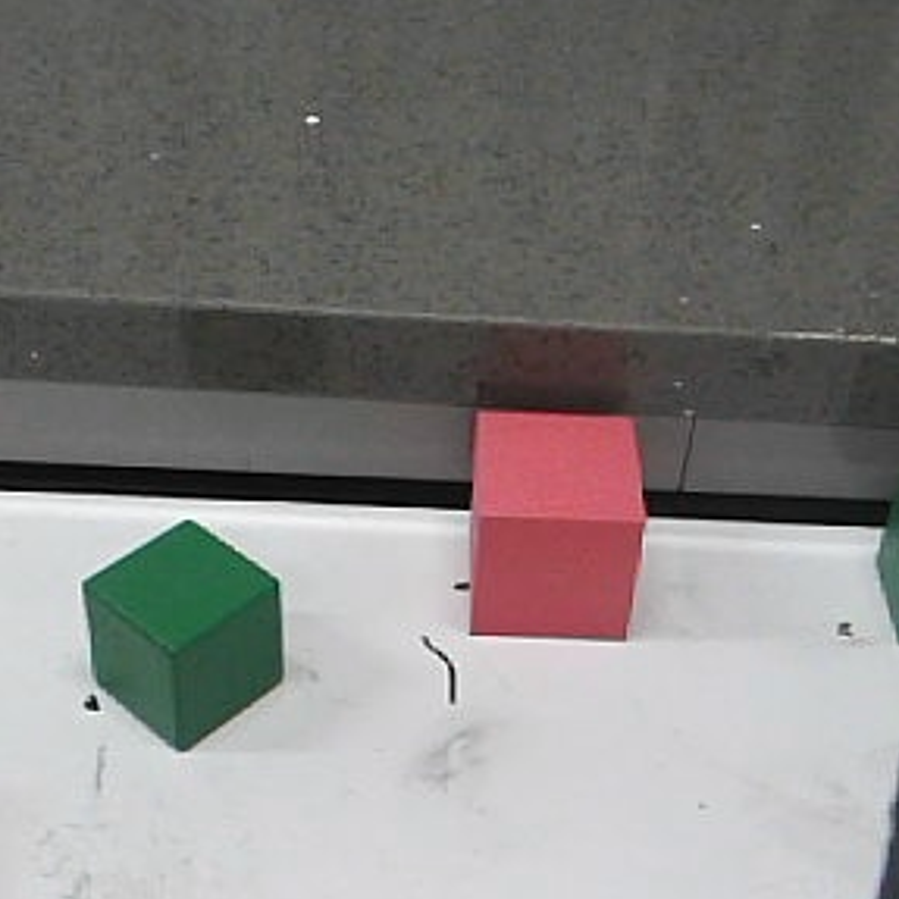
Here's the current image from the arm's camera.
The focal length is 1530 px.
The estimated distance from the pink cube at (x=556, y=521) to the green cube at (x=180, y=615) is 132 millimeters.
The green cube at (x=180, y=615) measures 70 millimeters across.
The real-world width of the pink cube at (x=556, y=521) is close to 59 millimeters.
